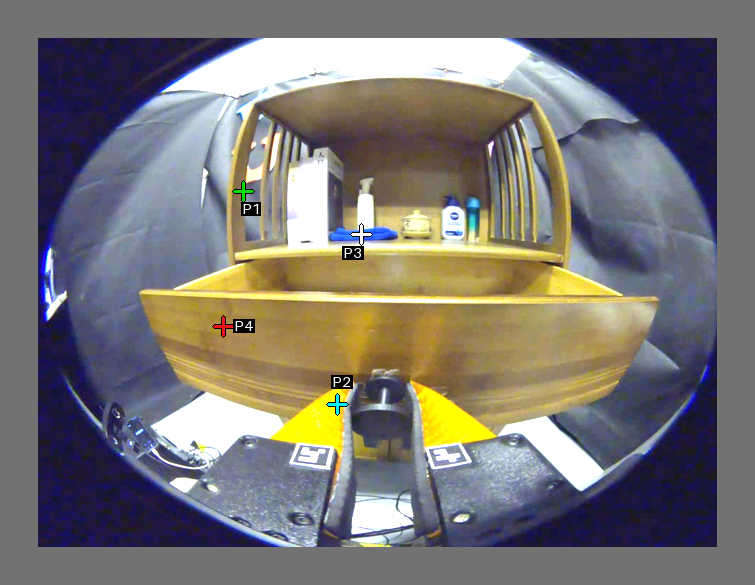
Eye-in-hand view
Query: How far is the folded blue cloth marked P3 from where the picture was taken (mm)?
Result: approximately 498 mm
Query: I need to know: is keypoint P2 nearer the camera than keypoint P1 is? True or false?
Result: true
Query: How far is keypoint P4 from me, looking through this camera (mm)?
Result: approximately 148 mm
